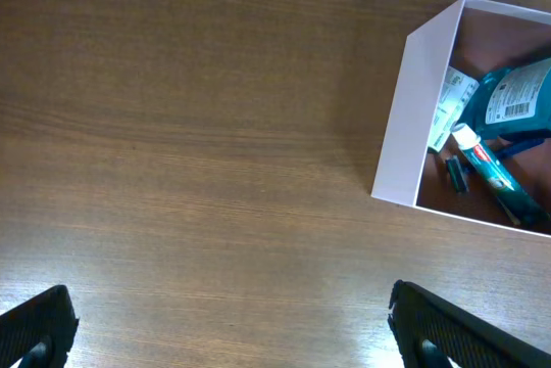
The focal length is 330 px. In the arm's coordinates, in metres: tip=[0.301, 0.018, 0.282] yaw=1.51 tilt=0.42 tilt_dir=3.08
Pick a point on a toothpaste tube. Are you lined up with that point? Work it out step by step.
Toothpaste tube: at (527, 214)
Where the gripper would land: (235, 204)
Offset right in the picture ≈ 0.325 m
Offset up in the picture ≈ -0.005 m
Picture right, in the arm's axes = (cos(yaw), sin(yaw)) = (cos(1.51), sin(1.51)) = (0.061, 0.998)
Picture up, in the arm's axes = (-sin(yaw), cos(yaw)) = (-0.998, 0.061)
Move = offset right * picture right + offset up * picture up = 0.325 * (0.061, 0.998) + (-0.005) * (-0.998, 0.061) = (0.025, 0.324) m
New position = tip + move = (0.301, 0.018) + (0.025, 0.324) = (0.326, 0.342) m
Distance to move = sqrt(0.025^2 + 0.324^2) = 0.325 m
Lined up (within 0.02 m)? 0.325 >= 0.02, so no
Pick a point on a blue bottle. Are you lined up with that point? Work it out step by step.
Blue bottle: at (513, 110)
Where the gripper would land: (235, 204)
Offset right in the picture ≈ 0.262 m
Offset up in the picture ≈ 0.099 m
Picture right, in the arm's axes = (cos(yaw), sin(yaw)) = (cos(1.51), sin(1.51)) = (0.061, 0.998)
Picture up, in the arm's axes = (-sin(yaw), cos(yaw)) = (-0.998, 0.061)
Move = offset right * picture right + offset up * picture up = 0.262 * (0.061, 0.998) + 0.099 * (-0.998, 0.061) = (-0.083, 0.268) m
New position = tip + move = (0.301, 0.018) + (-0.083, 0.268) = (0.218, 0.286) m
Distance to move = sqrt((-0.083)^2 + 0.268^2) = 0.281 m
Lined up (within 0.02 m)? 0.281 >= 0.02, so no
